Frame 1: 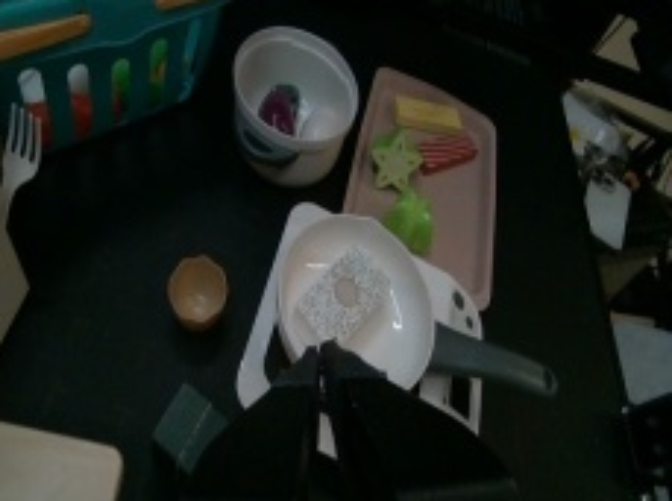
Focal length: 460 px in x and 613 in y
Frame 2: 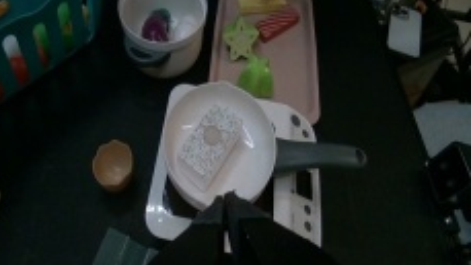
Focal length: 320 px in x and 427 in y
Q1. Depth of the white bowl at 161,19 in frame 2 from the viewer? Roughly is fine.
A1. approx. 46 cm

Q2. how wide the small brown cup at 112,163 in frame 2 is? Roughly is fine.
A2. approx. 4 cm

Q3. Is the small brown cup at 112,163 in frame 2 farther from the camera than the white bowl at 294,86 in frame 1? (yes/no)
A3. no

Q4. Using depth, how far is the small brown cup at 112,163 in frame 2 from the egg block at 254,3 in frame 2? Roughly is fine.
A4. approx. 30 cm

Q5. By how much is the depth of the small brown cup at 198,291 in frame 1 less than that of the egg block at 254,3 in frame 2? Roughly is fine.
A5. 15 cm

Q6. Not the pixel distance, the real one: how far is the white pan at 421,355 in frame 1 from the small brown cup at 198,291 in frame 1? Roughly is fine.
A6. approx. 17 cm

